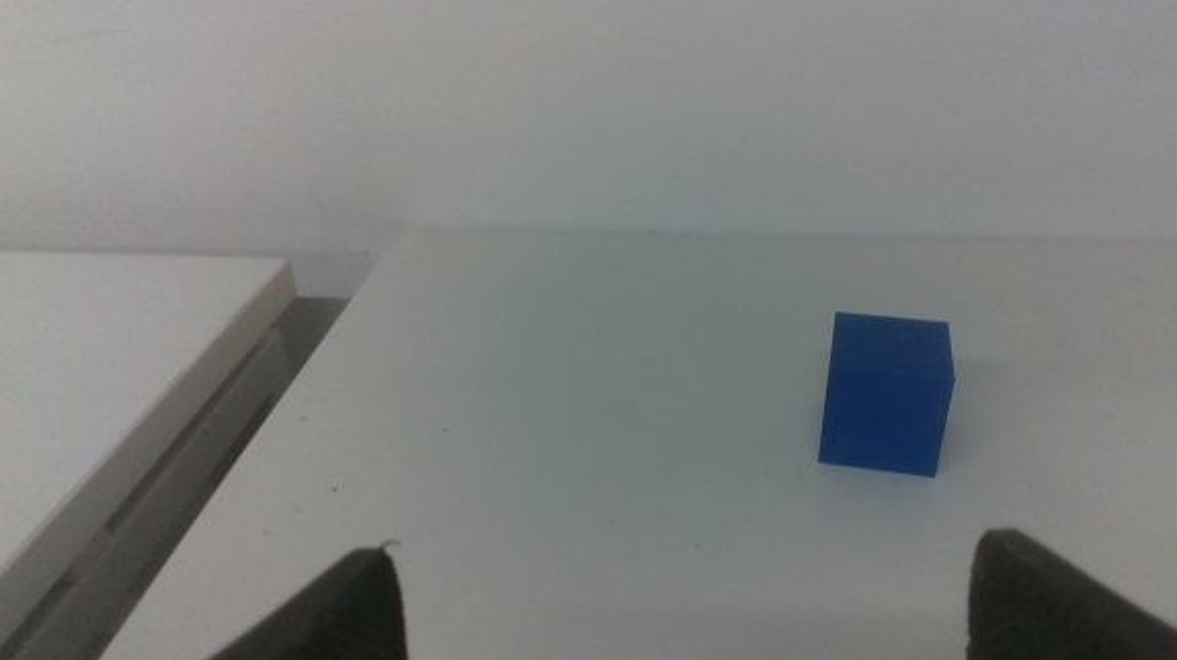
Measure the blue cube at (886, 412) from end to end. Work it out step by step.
Physical size ≈ 6.7 cm
Opposite edges: (880, 469), (897, 318)
Size in pixels = √((897 - 880)² + (469 - 318)²) = 152 px
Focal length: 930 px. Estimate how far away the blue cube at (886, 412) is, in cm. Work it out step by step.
Distance from the camera = focal length · physical size / size in pixels = 930 · 6.7 / 152 = 41.0 cm
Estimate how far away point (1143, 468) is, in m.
0.406
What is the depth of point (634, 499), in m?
0.391
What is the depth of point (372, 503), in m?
0.390
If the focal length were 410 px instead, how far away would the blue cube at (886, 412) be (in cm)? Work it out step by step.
Distance from the camera = focal length · physical size / size in pixels = 410 · 6.7 / 152 = 18.1 cm
